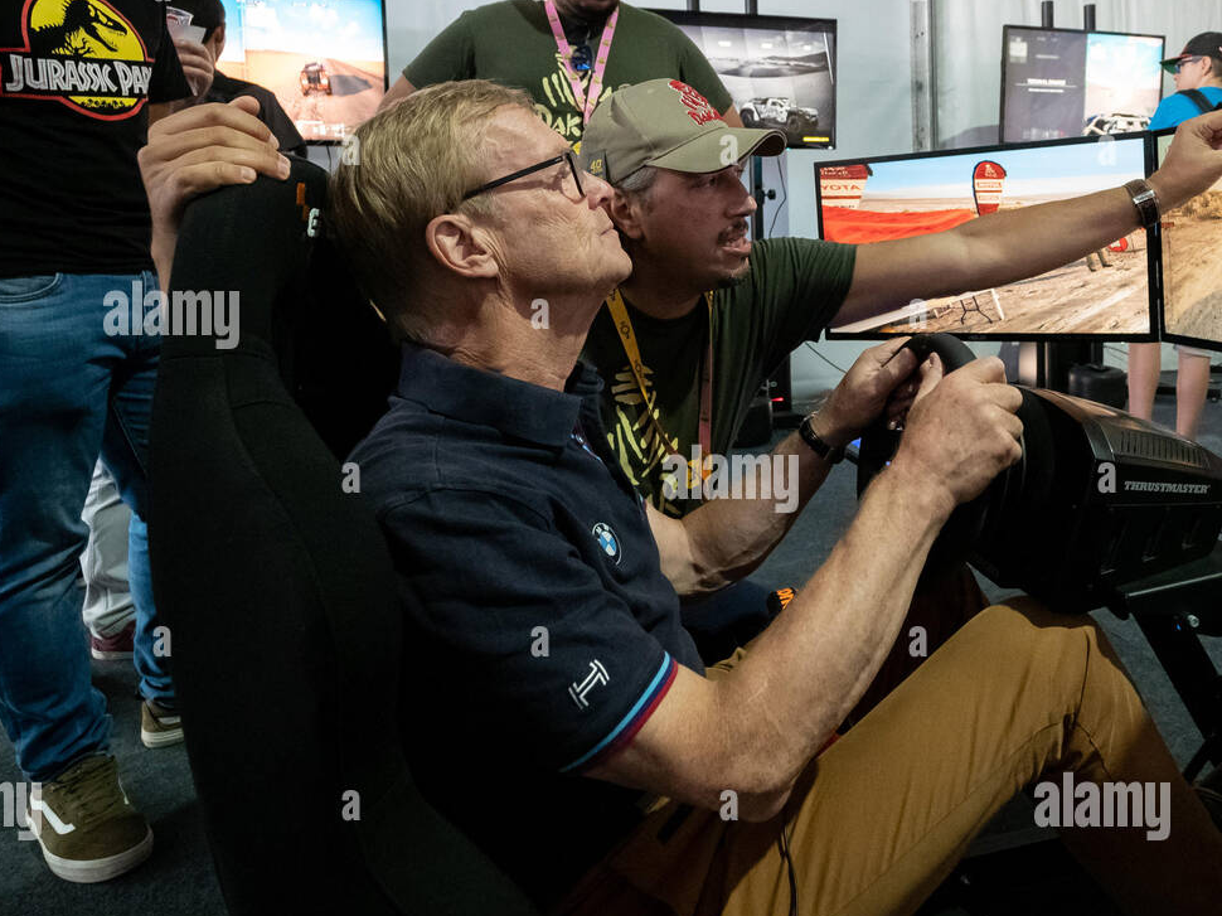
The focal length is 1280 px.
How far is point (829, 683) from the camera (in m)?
1.051
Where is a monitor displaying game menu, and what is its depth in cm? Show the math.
Position in the image: (987, 193)
Edge pixels: (816, 193), (1144, 266)
Size in pixels = sqrt((1144 - 816)^2 + (266 - 193)^2) = 336 px
Actual size: about 56.8 cm
Distance from the camera = focal length * actual size / size in pixels = 1280 * 56.8 / 336 = 216.4 cm
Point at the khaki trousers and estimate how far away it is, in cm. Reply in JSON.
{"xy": [895, 839], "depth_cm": 107.1}
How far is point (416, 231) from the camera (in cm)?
111.9
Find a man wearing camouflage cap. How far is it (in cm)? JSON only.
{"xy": [790, 285], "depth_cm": 174.4}
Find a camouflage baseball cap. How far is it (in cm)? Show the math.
Position in the image: (669, 132)
Edge pixels: (587, 126), (785, 141)
Size in pixels = sqrt((785 - 587)^2 + (141 - 126)^2) = 199 px
Actual size: about 24.3 cm
Distance from the camera = focal length * actual size / size in pixels = 1280 * 24.3 / 199 = 156.3 cm
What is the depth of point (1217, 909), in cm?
117.2
